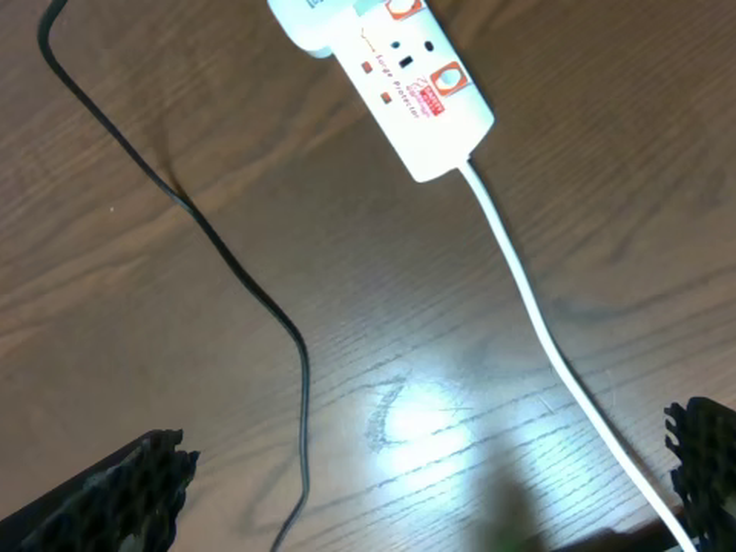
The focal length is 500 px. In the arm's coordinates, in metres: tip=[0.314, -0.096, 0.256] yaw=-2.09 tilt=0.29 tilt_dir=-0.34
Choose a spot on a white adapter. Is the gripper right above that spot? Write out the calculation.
White adapter: pixel (385, 39)
Going straight down, the gripper lands at: (432, 269)
Offset right in the image ≈ -0.028 m
Offset up in the image ≈ 0.146 m
Image right, in the arm's axes = (cos(yaw), sin(yaw)) = (cos(-2.09), sin(-2.09)) = (-0.496, -0.868)
Image up, in the arm's axes = (-sin(yaw), cos(yaw)) = (0.868, -0.496)
Move = offset right × image right + offset up × image up = -0.028 × (-0.496, -0.868) + 0.146 × (0.868, -0.496) = (0.141, -0.048) m
Goal = tip + move = (0.314, -0.096) + (0.141, -0.048) = (0.455, -0.144) m
Distance to move = √(0.141² + (-0.048)²) = 0.149 m
Lined up (within 0.02 m)? 0.149 ≥ 0.02, so no
